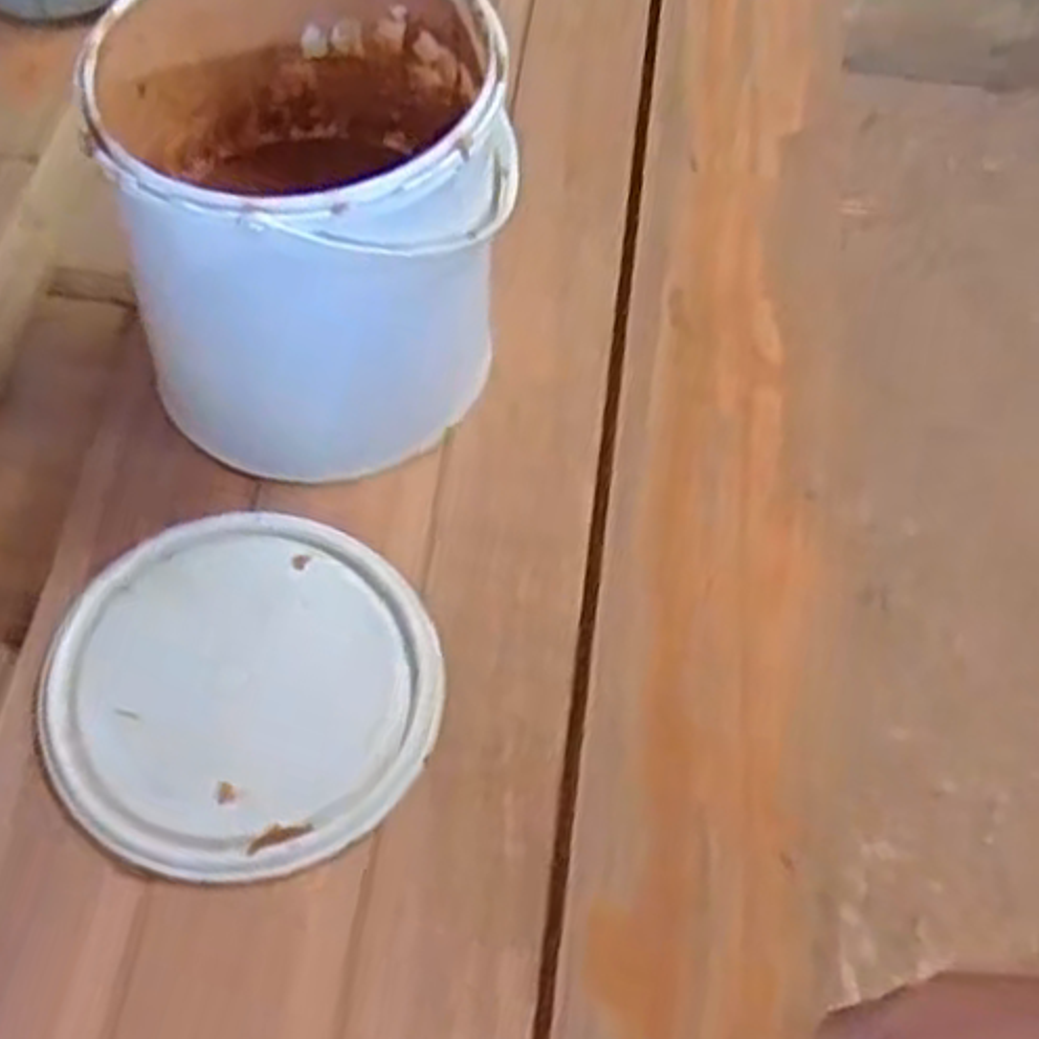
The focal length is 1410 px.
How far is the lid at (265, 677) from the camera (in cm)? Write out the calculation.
Edge pixels: (35, 705), (444, 703)
True size ≈ 18.1 cm
Size in the image = √((444 - 35)² + (705 - 703)²) = 409 px
Depth = focal length · true size / size in the image = 1410 · 18.1 / 409 = 62.4 cm
